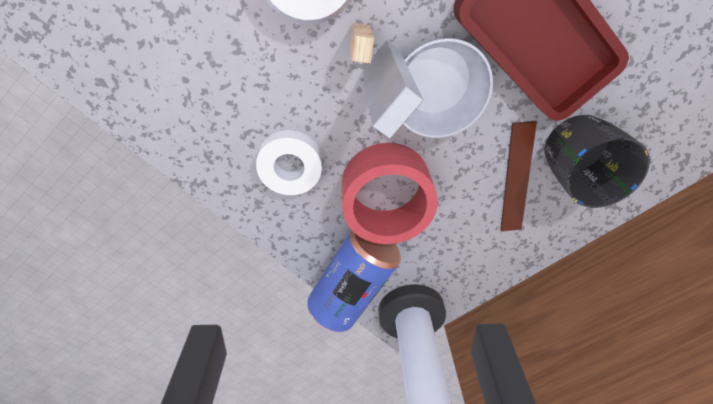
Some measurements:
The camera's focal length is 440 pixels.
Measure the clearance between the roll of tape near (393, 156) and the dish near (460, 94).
2.8 centimeters

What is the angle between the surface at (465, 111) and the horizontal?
64°

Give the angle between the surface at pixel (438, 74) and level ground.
0°

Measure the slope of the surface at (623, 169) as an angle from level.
87°

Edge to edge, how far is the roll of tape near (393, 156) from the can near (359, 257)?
0.9 centimeters

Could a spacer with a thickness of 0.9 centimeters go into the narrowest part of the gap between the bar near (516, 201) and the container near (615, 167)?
Yes

